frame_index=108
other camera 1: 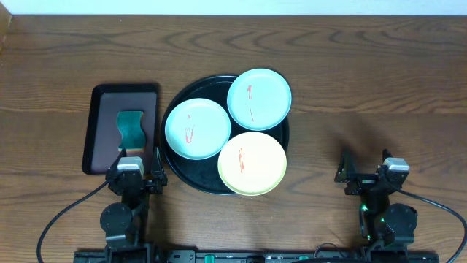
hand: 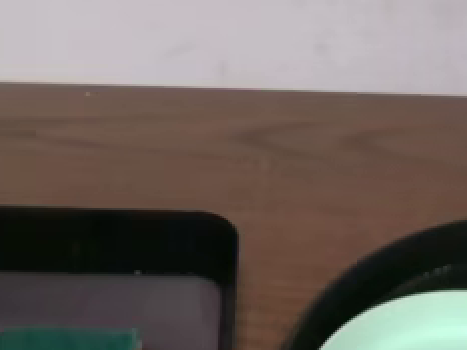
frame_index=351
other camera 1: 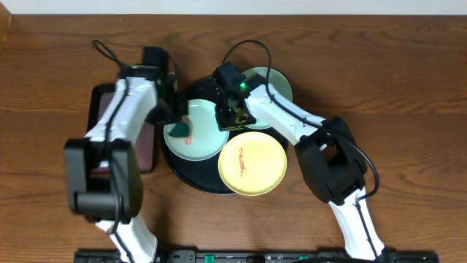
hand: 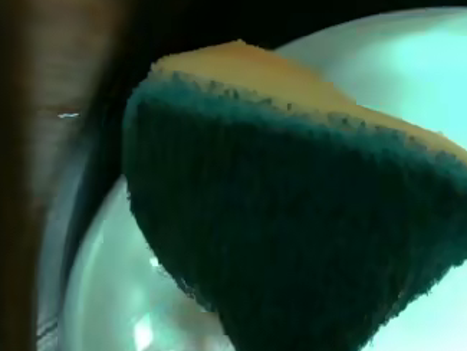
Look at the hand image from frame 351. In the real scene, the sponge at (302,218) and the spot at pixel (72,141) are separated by 0.085 m, point to point.
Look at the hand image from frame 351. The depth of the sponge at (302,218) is 0.063 m.
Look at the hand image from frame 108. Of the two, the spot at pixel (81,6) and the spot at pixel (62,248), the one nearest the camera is the spot at pixel (62,248).
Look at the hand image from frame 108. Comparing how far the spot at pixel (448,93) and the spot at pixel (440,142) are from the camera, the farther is the spot at pixel (448,93).
